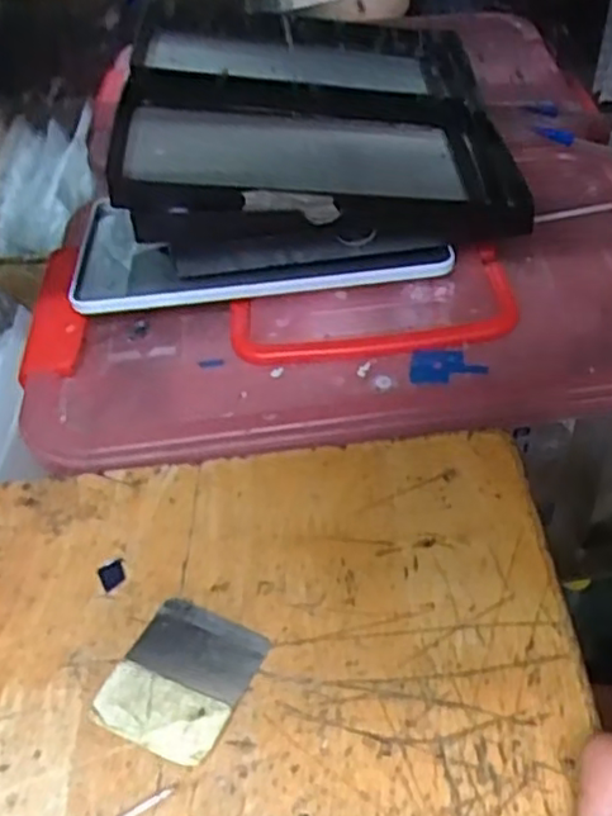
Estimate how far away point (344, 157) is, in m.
0.399
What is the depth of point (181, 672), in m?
0.217
